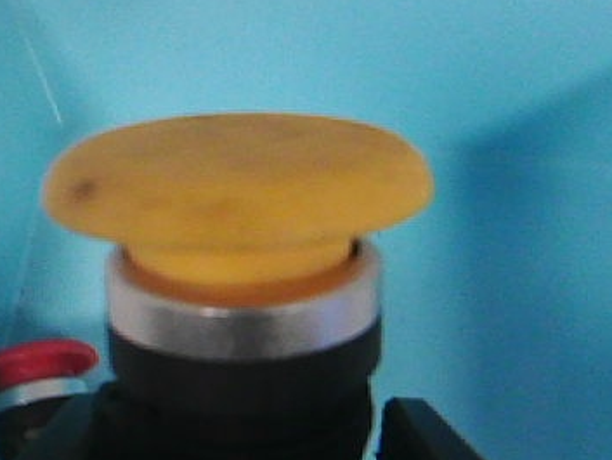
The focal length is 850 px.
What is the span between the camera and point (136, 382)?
9.5cm

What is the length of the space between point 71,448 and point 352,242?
0.136ft

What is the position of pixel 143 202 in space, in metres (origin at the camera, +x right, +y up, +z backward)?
(-0.017, 0.003, -0.086)

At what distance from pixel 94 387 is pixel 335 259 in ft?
0.69

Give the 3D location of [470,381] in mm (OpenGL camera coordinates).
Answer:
(56, -51, -293)

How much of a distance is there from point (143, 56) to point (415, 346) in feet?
0.45

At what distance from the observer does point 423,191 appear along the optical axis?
96 millimetres

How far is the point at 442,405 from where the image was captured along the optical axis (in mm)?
289

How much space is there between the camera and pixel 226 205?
0.08m

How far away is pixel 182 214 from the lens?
0.276ft

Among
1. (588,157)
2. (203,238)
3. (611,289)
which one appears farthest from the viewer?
(588,157)

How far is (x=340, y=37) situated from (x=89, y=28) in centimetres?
8.3

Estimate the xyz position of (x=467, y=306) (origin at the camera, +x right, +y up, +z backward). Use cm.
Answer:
(5.7, -2.7, -30.5)

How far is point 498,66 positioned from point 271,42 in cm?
7.6

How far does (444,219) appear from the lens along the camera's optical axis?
12.57 inches

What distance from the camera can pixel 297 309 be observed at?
3.48 inches

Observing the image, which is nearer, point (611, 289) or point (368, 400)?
point (368, 400)

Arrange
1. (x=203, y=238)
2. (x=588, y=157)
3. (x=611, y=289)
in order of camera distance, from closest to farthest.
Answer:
(x=203, y=238)
(x=611, y=289)
(x=588, y=157)

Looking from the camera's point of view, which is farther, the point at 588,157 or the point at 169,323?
the point at 588,157

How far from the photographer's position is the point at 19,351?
0.805 feet

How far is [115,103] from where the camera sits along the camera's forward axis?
31.8cm

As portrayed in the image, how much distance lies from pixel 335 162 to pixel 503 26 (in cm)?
19.8

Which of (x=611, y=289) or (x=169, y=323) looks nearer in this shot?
(x=169, y=323)
